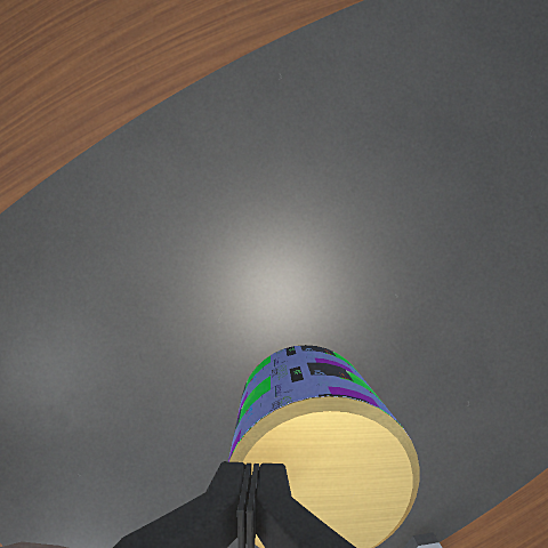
**Question:** Describe the move, relative to the hand, that would put the fingertips at the can. (Unit: cm)
**Answer:** 2.7 centimeters right; 1.5 centimeters up; 0.3 centimeters forward.

**Question:** Say how far the tool tip is from point (97, 200). (Unit: cm)
**Answer:** 18.9 centimeters.

**Question:** How far away from the fingertips is point (539, 195), in cm?
**Answer:** 24.8 centimeters.

**Question:** You're trying to reach point (475, 21). Move left or right?
**Answer:** Right.

